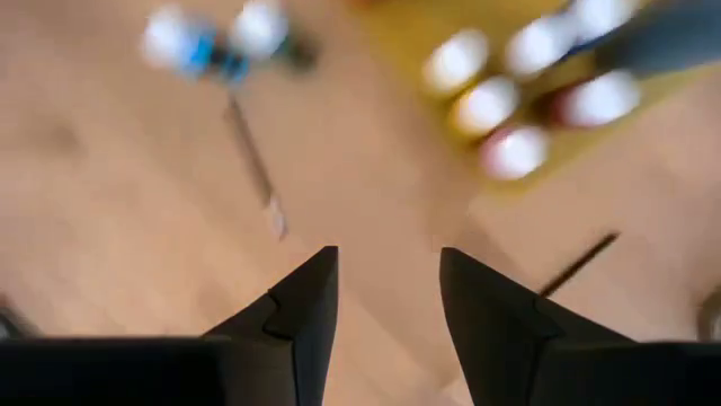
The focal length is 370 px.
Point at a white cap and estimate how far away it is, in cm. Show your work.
Location: (456, 61)
Edge pixels: (443, 45), (470, 77)
Size in pixels = √((470 - 443)² + (77 - 45)²) = 42 px
Physical size ≈ 2.6 cm
Depth = focal length · physical size / size in pixels = 370 · 2.6 / 42 = 22.9 cm
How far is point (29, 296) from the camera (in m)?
0.423
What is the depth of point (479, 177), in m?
0.325
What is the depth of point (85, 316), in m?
0.416
